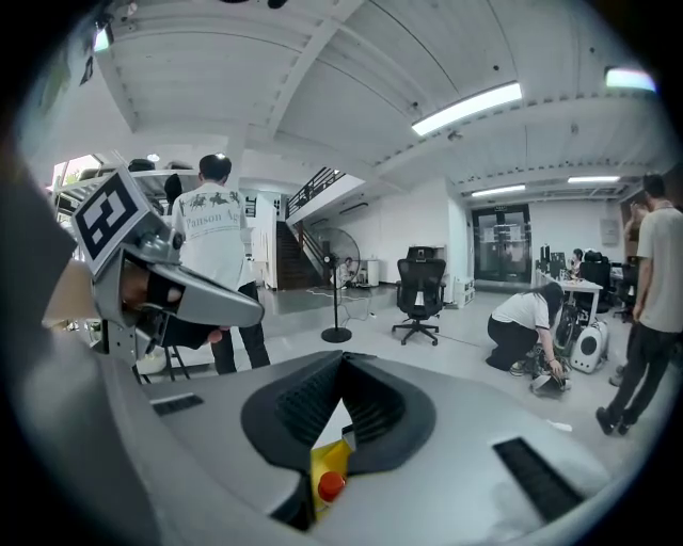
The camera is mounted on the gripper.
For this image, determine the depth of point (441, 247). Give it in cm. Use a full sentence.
Looking through the camera, point (441, 247) is about 315.1cm away.
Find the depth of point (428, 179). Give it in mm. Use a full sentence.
Point (428, 179) sits 3210mm from the camera.
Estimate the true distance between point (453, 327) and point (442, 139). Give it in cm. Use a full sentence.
The real-world distance between point (453, 327) and point (442, 139) is approximately 283.2cm.
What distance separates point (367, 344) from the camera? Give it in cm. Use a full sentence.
The range from the camera to point (367, 344) is 186.7cm.
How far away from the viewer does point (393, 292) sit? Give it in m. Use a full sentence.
From where the picture was taken, point (393, 292) is about 3.531m away.
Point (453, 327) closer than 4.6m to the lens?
yes
